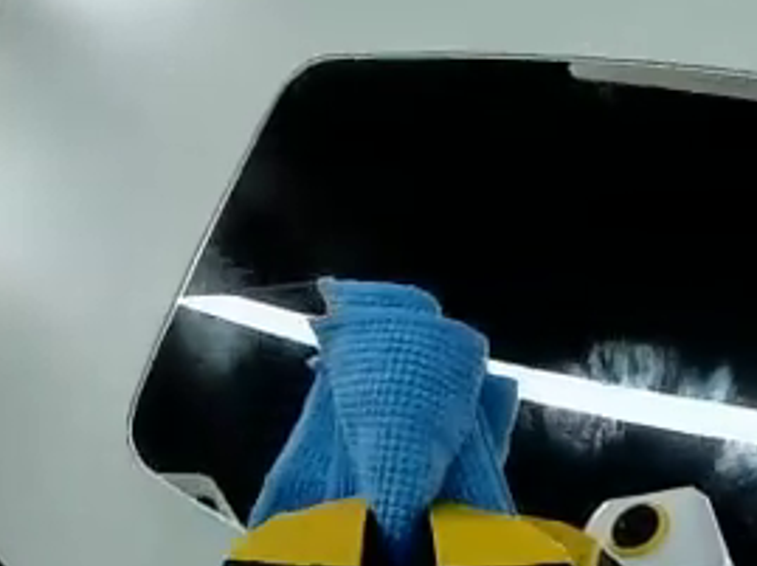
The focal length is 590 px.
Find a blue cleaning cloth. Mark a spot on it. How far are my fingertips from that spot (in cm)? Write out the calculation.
Where the fingertips would meet: pixel (413, 476), depth: about 12.8 cm
Blue cleaning cloth: pixel (403, 426), depth: about 10.1 cm
Ahead = object depth - fingertip depth = 10.1 - 12.8 = -2.7 cm
Right of the fingertips: about -0.4 cm
Down from the fingertips: about -2.2 cm
Straight-line distance = sqrt(ahead^2 + right^2 + down^2) = sqrt((-2.7)^2 + (-0.4)^2 + (-2.2)^2) = 3.5 cm
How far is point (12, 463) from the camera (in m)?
0.203
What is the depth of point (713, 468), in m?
0.103
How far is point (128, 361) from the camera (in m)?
0.198
